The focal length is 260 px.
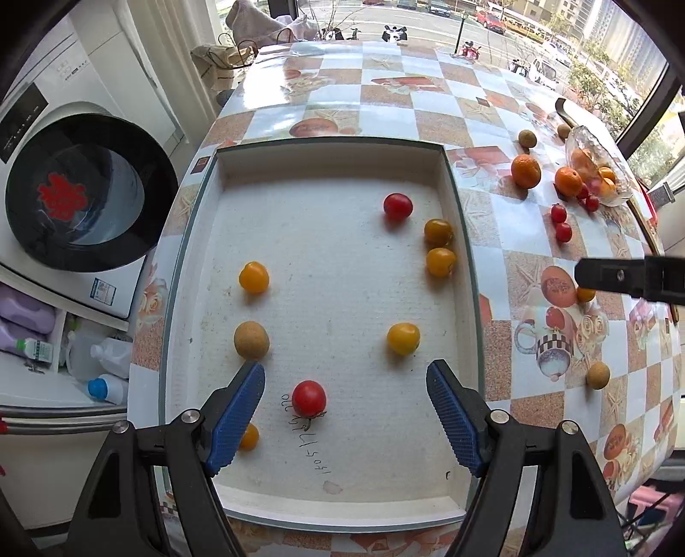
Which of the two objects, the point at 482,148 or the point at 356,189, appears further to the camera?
the point at 482,148

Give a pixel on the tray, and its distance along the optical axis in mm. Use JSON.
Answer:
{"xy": [464, 274], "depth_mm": 173}

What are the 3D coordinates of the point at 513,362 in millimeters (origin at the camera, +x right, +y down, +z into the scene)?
(137, 56, 177)

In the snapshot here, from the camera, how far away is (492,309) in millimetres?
191

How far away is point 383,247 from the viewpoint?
0.20 metres

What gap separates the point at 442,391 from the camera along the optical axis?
9.1 centimetres

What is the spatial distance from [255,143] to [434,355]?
0.23 m

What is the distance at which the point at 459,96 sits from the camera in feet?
0.92

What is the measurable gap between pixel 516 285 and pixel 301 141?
0.23 meters

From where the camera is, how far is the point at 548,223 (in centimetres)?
21.6

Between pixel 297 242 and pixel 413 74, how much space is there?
13.70 inches

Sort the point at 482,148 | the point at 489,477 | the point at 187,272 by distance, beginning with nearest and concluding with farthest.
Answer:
the point at 489,477, the point at 187,272, the point at 482,148

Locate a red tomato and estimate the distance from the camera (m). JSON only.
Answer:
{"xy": [308, 398], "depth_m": 0.152}

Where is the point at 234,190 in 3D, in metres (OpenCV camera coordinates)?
(-0.107, -0.099, 0.227)

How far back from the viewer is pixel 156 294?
0.20 metres

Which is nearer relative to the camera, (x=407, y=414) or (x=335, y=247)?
(x=407, y=414)

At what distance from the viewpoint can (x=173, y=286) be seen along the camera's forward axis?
16.5cm

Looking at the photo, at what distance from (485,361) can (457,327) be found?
3.8 cm

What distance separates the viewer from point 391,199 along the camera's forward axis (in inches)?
7.76
